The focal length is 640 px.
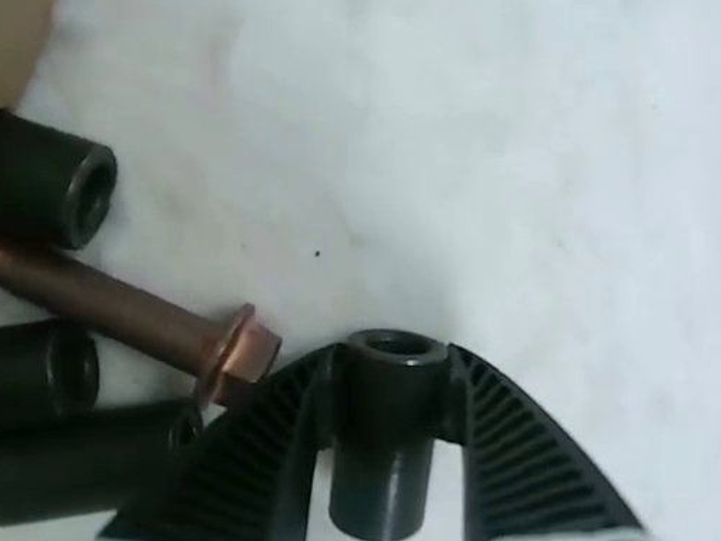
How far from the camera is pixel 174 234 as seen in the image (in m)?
0.118

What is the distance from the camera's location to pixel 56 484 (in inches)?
4.32

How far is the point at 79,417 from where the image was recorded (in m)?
0.112

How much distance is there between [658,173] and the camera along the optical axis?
11.5 centimetres

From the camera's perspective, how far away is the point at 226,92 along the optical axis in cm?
11.3

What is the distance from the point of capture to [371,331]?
0.393 feet

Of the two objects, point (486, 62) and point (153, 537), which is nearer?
point (153, 537)

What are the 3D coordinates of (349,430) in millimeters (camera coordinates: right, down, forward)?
(-2, 29, 116)

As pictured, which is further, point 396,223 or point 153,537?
point 396,223

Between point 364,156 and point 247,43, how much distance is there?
2.7 cm

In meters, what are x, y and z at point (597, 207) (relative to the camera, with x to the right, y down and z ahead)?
(0.044, -0.012, 0.117)

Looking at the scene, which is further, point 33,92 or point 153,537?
point 33,92

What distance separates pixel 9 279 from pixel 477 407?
7.9 cm

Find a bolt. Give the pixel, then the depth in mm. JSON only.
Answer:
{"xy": [92, 294], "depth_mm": 109}

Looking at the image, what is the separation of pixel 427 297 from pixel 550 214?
0.027 m

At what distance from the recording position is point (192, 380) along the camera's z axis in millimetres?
123

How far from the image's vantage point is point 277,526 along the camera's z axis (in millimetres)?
86
